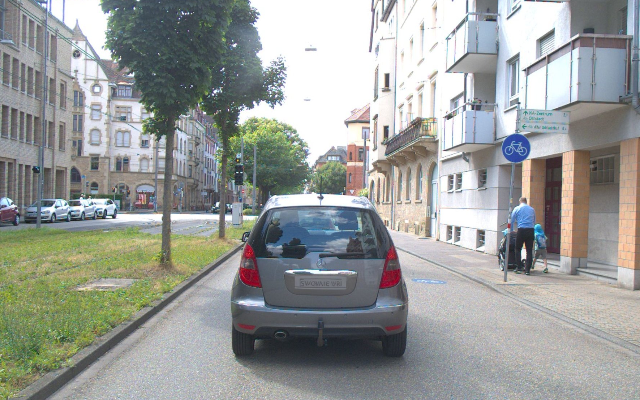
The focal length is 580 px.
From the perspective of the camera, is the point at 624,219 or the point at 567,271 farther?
the point at 567,271

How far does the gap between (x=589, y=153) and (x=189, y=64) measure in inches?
368

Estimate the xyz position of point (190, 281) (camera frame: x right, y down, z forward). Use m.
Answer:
(-2.39, 1.43, 10.78)

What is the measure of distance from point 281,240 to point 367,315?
3.44 feet

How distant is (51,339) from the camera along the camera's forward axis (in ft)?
19.2

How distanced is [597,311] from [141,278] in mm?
7788

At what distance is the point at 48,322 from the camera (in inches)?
243

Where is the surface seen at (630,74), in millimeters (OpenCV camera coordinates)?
(6125, -2349, 11493)

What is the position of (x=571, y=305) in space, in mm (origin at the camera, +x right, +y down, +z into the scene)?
(4177, 1662, 9642)

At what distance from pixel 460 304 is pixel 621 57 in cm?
599

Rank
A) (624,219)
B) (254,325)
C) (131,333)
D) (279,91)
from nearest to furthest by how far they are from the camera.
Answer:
(254,325) → (131,333) → (624,219) → (279,91)

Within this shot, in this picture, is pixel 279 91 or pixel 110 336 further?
pixel 279 91

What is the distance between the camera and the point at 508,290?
11.4 metres

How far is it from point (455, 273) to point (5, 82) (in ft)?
119

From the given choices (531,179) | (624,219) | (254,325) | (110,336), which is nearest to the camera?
(254,325)

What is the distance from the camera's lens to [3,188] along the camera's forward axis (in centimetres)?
3923

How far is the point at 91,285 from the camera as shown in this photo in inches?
384

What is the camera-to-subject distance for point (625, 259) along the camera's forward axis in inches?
457

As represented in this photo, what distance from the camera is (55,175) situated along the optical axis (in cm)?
4690

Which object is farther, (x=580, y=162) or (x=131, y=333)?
(x=580, y=162)

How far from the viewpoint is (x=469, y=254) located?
19389mm

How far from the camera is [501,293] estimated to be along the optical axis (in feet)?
35.6

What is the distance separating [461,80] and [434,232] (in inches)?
313
